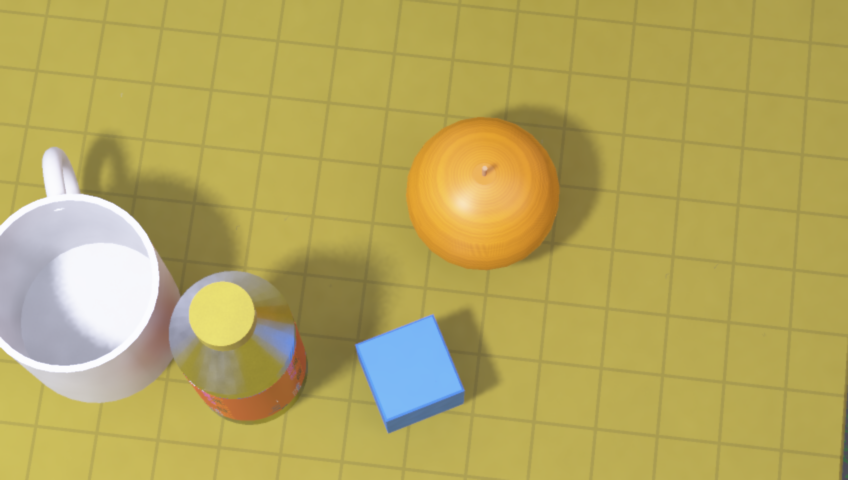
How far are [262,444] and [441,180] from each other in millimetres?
170

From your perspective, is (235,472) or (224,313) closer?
(224,313)

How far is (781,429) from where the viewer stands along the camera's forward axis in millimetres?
981

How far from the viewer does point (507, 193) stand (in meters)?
0.94

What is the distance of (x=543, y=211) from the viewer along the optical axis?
0.95 metres

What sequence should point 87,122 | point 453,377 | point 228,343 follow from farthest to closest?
1. point 87,122
2. point 453,377
3. point 228,343

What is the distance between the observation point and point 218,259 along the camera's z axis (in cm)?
100.6

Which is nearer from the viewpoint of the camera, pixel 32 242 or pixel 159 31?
pixel 32 242

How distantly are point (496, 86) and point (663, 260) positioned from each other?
0.13 m

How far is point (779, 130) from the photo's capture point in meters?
1.02

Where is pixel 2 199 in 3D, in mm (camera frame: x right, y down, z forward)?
(-228, -22, 1015)

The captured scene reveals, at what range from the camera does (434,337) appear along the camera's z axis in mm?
951

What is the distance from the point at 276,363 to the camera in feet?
2.92

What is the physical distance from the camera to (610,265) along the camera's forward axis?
1004mm

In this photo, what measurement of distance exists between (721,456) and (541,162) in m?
0.18

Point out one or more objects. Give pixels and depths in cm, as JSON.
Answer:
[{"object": "bottle", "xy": [239, 347], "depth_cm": 87.0}, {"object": "block", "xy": [410, 373], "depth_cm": 94.7}]

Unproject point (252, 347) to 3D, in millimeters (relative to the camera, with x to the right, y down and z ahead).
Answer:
(-80, 50, 874)

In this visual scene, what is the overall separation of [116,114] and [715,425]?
1.193ft
